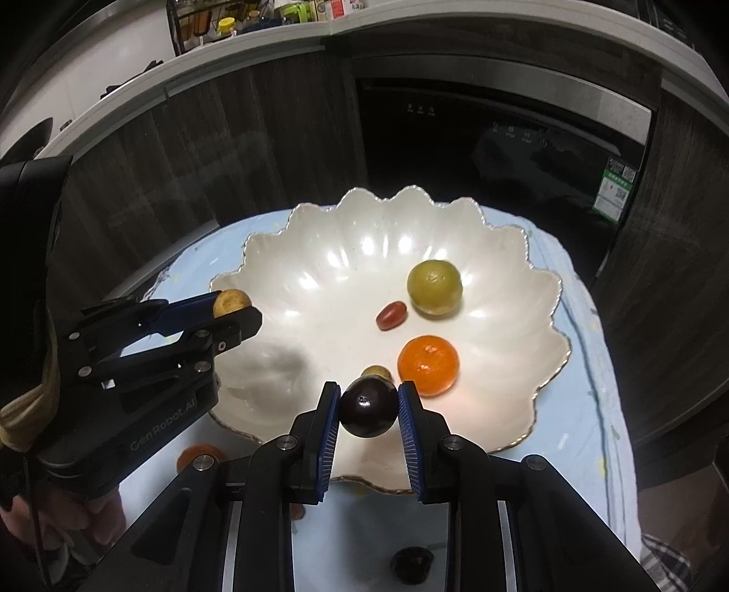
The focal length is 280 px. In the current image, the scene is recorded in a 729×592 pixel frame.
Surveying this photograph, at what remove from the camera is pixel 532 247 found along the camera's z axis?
0.930ft

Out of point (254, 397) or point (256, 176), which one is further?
point (256, 176)

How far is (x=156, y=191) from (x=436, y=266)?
1.868 feet

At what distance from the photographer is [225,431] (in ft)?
0.667

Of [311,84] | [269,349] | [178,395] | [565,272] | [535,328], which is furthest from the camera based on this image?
[311,84]

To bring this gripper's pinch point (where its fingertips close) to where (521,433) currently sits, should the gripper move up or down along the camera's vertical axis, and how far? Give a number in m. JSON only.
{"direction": "down", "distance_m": 0.025}

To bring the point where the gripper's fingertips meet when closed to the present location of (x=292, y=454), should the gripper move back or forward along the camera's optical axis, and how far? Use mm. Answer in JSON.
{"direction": "back", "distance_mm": 58}

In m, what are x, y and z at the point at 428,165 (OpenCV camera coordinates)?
(0.123, -0.300, 0.501)

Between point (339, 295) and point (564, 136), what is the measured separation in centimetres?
36.5

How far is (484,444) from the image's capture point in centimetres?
13.2

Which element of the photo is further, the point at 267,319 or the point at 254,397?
the point at 267,319

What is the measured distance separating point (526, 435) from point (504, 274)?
5.97 inches

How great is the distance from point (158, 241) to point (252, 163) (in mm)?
275

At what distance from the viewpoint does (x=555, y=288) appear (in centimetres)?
17.4

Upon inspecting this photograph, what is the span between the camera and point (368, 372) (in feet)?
0.651

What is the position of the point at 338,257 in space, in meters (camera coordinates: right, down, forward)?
(-0.031, -0.060, 0.297)

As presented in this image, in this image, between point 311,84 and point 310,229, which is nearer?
point 310,229

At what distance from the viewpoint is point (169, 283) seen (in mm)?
335

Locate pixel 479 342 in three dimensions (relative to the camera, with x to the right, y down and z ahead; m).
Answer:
(0.093, 0.024, 0.222)

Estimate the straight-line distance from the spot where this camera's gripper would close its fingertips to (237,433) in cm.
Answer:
8.7

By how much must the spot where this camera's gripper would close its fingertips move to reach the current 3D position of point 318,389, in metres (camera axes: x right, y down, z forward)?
(-0.041, 0.024, 0.088)

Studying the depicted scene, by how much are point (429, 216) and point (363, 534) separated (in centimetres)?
29.0

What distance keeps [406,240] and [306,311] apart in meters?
0.127

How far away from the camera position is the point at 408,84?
0.393 meters

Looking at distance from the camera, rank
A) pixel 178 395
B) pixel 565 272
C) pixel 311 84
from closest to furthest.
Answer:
1. pixel 178 395
2. pixel 565 272
3. pixel 311 84

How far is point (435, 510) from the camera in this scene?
15.2cm

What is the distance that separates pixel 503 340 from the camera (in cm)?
20.8
